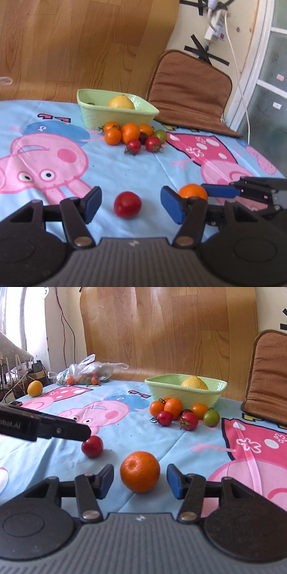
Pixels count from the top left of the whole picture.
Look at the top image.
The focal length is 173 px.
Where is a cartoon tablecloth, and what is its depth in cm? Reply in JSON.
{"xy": [37, 153], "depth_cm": 23.1}
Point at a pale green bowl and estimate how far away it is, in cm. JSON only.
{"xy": [106, 116], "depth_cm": 31.6}
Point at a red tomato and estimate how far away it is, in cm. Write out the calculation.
Pixel: (127, 207)
Endpoints: (115, 199), (139, 211)
Size in the image = √((139 - 115)² + (211 - 199)²) = 27 px
True size ≈ 2.8 cm
Depth = focal length × true size / size in the image = 173 × 2.8 / 27 = 17.9 cm
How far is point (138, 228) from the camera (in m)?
0.171
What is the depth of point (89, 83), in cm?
49.6
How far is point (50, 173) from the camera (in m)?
0.204
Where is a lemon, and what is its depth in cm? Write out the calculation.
Pixel: (121, 102)
Endpoints: (110, 100), (133, 102)
Size in the image = √((133 - 110)² + (102 - 100)²) = 23 px
True size ≈ 5.2 cm
Depth = focal length × true size / size in the image = 173 × 5.2 / 23 = 39.1 cm
